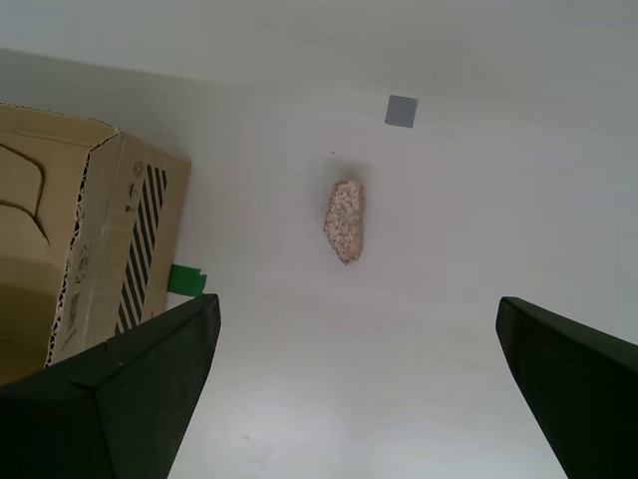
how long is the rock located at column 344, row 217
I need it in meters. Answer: 0.065 meters.
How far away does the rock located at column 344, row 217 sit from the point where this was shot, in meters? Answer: 0.305 meters.
